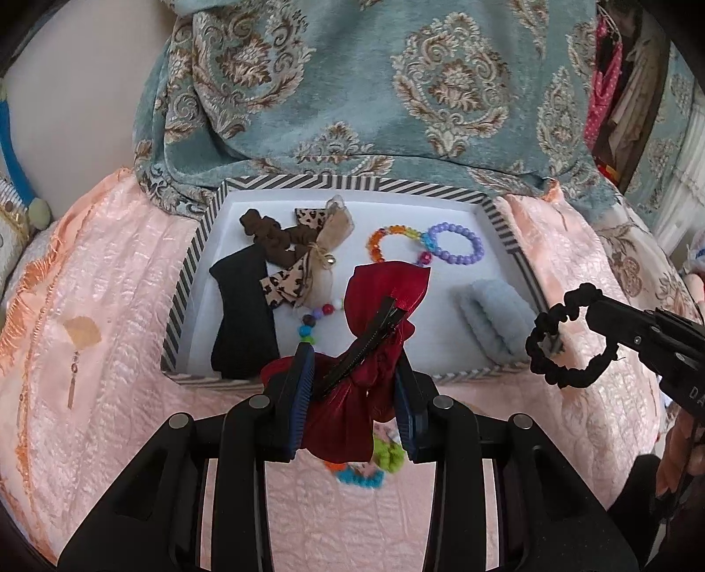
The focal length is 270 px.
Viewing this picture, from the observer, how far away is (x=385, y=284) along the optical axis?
0.435ft

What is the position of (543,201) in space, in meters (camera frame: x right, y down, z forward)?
(0.372, -0.165, 0.401)

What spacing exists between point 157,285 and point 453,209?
35.3cm

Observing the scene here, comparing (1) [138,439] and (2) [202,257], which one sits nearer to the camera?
(1) [138,439]

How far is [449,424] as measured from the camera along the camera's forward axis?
0.222 ft

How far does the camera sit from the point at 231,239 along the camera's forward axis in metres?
0.263

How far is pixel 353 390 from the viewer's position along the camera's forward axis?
104 millimetres

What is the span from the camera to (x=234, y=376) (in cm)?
16.5

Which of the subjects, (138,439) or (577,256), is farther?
(577,256)

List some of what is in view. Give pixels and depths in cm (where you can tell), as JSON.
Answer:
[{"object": "red satin bow hair clip", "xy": [379, 303]}, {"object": "leopard bow", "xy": [287, 281], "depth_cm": 21.4}, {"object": "striped box", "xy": [176, 308], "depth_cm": 18.0}, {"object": "black band", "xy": [245, 321]}]

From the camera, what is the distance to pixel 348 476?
14.9cm

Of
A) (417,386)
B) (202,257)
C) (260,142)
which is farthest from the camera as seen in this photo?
(260,142)

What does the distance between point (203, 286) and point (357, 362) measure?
0.183 metres

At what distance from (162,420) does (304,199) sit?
0.271 m

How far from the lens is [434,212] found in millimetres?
322

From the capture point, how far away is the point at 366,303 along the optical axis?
129 mm

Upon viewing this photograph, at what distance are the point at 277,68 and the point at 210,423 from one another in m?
0.385

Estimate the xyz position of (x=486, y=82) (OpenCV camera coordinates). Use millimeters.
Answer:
(217, -324, 294)
